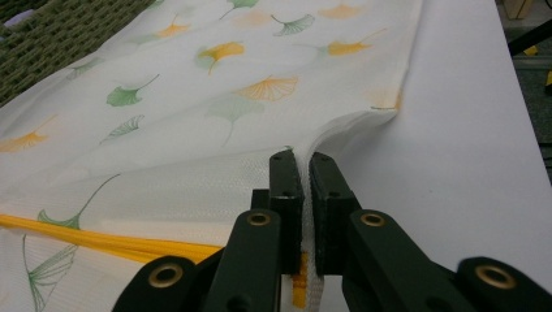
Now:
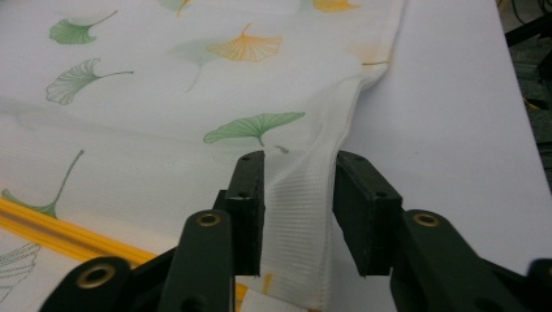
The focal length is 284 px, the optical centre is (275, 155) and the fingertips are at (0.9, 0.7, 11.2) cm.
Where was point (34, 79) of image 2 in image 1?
[92, 137]
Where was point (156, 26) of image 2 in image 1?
[191, 84]
